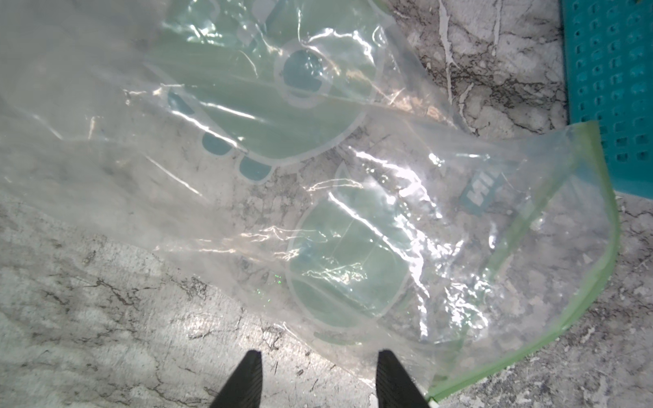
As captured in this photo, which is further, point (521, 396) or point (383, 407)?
point (521, 396)

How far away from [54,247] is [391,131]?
25.6cm

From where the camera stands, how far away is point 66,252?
180 mm

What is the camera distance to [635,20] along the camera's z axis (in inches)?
8.02

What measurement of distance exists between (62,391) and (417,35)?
0.364 metres

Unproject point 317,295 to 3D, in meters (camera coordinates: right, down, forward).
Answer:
(-0.007, 0.069, 0.216)

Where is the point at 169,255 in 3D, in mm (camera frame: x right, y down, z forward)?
(-115, 35, 193)

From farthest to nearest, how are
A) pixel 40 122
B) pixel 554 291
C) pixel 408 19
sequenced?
pixel 554 291 > pixel 408 19 > pixel 40 122

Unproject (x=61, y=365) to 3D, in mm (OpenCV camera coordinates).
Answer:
(-190, 108, 184)

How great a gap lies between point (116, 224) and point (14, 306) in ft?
0.280

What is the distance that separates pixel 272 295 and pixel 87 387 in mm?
146

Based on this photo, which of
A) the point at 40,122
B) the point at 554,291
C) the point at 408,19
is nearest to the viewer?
the point at 40,122

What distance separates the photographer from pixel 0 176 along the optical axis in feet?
0.557

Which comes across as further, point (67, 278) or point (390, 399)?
point (67, 278)

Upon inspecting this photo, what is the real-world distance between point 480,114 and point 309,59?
14.7 centimetres

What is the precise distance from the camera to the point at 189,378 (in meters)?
0.202

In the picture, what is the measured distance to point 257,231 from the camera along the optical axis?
0.670 feet

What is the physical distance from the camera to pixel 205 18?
18.8cm

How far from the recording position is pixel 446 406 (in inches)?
9.62

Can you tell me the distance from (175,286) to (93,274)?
0.184 ft

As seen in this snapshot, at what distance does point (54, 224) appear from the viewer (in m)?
0.178

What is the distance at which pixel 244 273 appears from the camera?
0.204 meters
